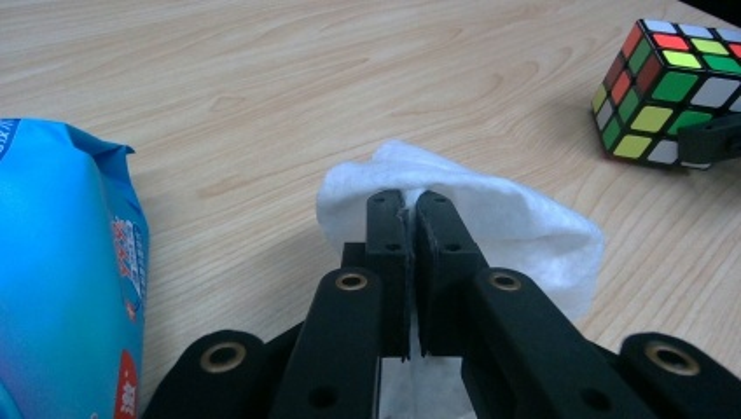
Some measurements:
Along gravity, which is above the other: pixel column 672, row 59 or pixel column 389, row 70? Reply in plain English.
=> The one that's higher is pixel column 672, row 59.
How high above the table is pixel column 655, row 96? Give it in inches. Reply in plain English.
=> Pixel column 655, row 96 is 1.7 inches above the table.
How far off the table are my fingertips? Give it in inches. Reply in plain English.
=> The tool tip's height over the table is 1.9 inches.
